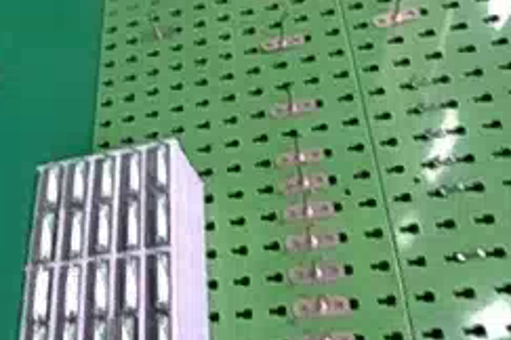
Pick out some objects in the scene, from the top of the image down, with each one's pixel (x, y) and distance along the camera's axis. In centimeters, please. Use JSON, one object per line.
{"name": "metal pegboard hook", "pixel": [280, 43], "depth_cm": 84.3}
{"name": "metal pegboard hook", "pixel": [291, 105], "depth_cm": 78.7}
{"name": "metal pegboard hook", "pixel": [312, 156], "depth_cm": 73.8}
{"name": "metal pegboard hook", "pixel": [310, 240], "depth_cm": 68.5}
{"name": "metal pegboard hook", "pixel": [316, 271], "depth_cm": 66.4}

